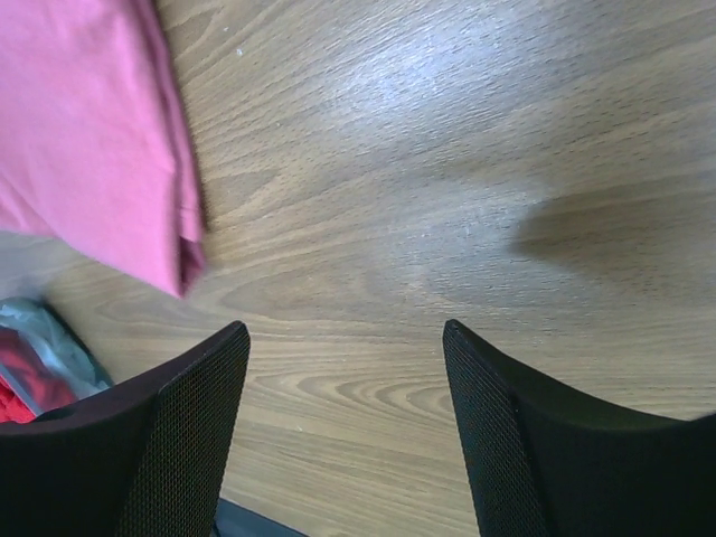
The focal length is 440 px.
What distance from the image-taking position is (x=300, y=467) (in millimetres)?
348

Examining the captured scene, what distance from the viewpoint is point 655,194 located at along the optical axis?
0.436ft

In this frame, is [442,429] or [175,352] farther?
[175,352]

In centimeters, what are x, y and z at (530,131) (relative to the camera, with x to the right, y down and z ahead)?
(5.6, -4.6, 14.3)

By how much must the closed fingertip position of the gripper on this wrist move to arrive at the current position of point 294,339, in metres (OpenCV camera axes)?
(-0.035, 0.022, 0.120)

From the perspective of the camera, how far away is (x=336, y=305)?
0.770ft

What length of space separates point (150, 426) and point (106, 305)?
0.386 meters

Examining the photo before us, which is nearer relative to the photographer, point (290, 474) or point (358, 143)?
point (358, 143)

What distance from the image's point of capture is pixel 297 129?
0.194 m

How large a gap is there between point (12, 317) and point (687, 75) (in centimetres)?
59.5

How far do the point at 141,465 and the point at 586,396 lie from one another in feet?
0.271

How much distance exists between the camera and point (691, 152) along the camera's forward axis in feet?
0.405

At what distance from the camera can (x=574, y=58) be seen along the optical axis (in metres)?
0.127

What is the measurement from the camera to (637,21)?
0.116 m

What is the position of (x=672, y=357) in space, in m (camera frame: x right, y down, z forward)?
(0.109, 0.030, 0.152)

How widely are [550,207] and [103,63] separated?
0.223 m

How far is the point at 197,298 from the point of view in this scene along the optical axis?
310 mm

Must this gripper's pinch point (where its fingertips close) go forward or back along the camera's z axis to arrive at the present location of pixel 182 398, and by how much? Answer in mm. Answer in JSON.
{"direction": "back", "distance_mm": 55}

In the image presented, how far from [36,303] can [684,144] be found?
0.603 meters

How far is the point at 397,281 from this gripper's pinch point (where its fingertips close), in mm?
61

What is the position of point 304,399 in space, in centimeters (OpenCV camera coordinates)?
(-3.8, 8.7, 29.7)

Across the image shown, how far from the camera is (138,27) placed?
0.663 ft

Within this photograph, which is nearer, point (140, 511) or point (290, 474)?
point (140, 511)

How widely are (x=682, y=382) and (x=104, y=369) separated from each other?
0.544 m

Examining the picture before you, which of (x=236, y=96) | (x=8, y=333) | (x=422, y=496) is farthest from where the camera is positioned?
(x=8, y=333)

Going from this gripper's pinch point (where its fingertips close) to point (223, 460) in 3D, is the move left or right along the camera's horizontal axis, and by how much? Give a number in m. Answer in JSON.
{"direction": "left", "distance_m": 0.032}

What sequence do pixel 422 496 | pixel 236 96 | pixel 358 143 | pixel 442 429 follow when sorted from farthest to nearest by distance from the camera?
pixel 422 496 → pixel 442 429 → pixel 236 96 → pixel 358 143
